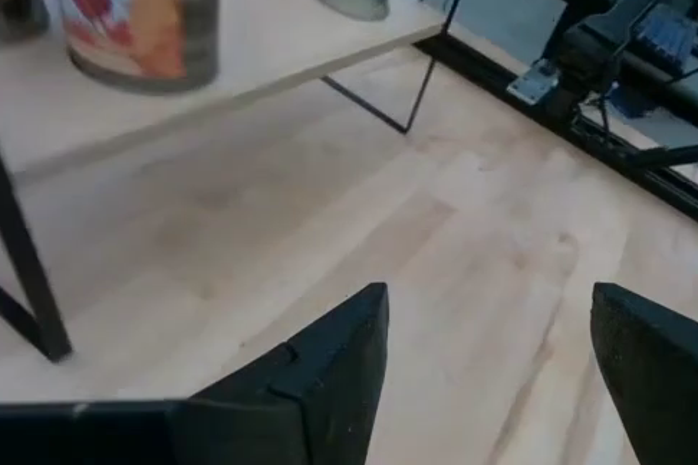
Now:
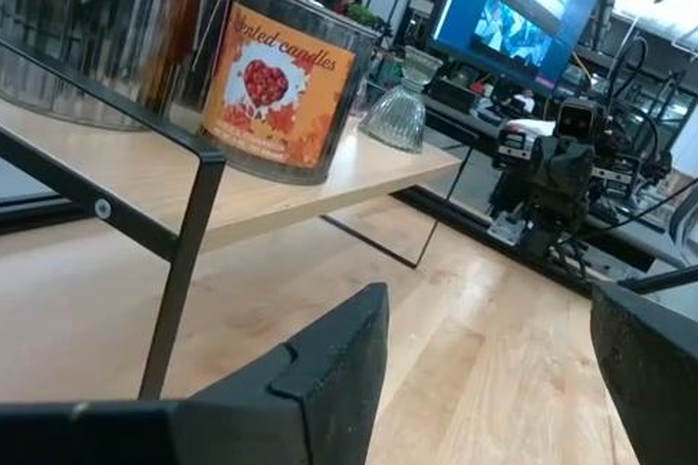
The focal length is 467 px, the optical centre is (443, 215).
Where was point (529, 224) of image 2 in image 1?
[554, 81]
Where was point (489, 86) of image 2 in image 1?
out of view
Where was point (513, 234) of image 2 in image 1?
[539, 90]
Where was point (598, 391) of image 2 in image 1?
[565, 269]
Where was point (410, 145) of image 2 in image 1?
[369, 9]
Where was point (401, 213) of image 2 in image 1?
[416, 66]
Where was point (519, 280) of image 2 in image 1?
[527, 145]
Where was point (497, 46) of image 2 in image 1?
out of view
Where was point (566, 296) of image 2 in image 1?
[582, 163]
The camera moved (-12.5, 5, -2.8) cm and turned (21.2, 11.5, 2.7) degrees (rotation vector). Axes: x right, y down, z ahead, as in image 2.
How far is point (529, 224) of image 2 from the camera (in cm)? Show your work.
In image 1: (554, 81)
Lens distortion: small
Corrected for the turn = (554, 81) rotated by (-21.2, -11.5, -2.7) degrees = (453, 256)
Disparity in x = 453 - 529 = -76 px
Pixels from centre = 453 - 443 = 10 px
Depth = (focal length * move right - pixels from centre * move ahead) / disparity = (467 * (-12.5) - 10 * (-2.8)) / (-76) = (-5837.5 - (-28)) / (-76) = -5809.5 / (-76) = 76.4 cm
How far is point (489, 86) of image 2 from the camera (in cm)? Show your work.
In image 1: out of view, so can't triangulate
Depth ≈ 129.7 cm
